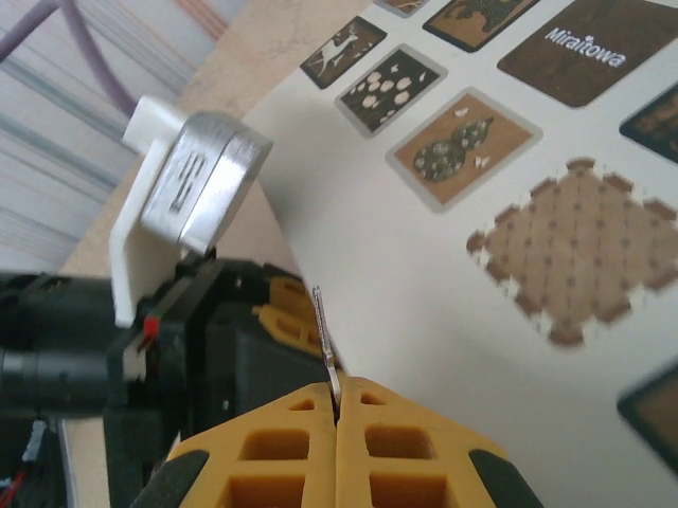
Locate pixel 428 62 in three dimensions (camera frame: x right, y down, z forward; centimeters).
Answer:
(3.6, -7.9, 17.1)

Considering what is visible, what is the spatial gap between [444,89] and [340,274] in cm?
8.2

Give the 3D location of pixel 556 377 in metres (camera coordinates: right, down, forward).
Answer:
(0.052, 0.030, 0.099)

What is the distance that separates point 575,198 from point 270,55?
1.443ft

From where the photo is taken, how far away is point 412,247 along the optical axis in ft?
0.453

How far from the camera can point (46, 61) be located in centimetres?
55.2

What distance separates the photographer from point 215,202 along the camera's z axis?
125mm

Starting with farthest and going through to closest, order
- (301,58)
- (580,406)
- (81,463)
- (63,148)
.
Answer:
(63,148), (301,58), (81,463), (580,406)

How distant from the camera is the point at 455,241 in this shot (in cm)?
13.0

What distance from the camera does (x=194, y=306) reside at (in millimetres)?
139

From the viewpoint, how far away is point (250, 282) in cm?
18.3

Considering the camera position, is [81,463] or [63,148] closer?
[81,463]

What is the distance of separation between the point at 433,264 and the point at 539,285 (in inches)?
1.26

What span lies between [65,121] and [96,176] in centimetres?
8.7

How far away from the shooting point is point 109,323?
142mm

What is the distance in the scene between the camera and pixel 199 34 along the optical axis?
2.119ft

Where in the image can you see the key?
(326,343)

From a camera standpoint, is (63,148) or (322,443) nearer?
(322,443)
